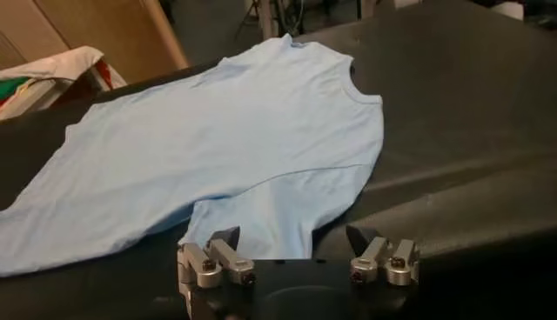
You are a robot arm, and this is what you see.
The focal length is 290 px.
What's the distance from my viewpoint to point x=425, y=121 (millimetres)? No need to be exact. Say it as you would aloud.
Three hundred fifty-nine millimetres
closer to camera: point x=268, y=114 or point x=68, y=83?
Point x=268, y=114
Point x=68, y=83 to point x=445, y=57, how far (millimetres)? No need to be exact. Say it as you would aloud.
One thousand one hundred forty-four millimetres
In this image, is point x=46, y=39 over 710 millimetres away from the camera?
Yes
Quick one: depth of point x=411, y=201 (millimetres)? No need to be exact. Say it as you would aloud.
Two hundred seventy-nine millimetres
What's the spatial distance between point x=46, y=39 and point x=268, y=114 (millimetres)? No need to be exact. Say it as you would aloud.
One thousand nine hundred twenty-six millimetres
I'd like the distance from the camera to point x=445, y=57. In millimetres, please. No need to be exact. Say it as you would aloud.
Four hundred fifty-nine millimetres
